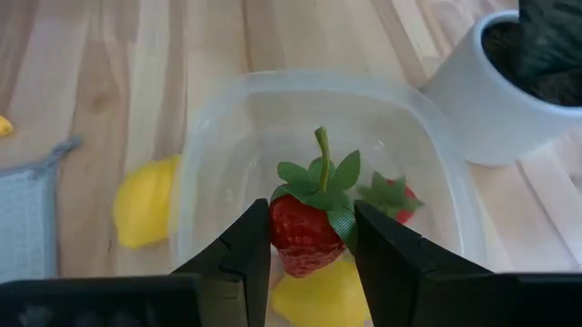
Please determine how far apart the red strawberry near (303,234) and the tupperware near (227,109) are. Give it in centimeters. Around 12.3 centimeters
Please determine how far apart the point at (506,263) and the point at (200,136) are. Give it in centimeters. Around 22.4 centimeters
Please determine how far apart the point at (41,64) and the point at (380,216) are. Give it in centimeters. Around 29.3 centimeters
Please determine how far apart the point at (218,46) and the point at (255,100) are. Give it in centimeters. Around 9.7 centimeters
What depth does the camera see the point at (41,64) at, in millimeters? Around 241 millimeters
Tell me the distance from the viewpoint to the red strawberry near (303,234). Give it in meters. Around 0.095 meters
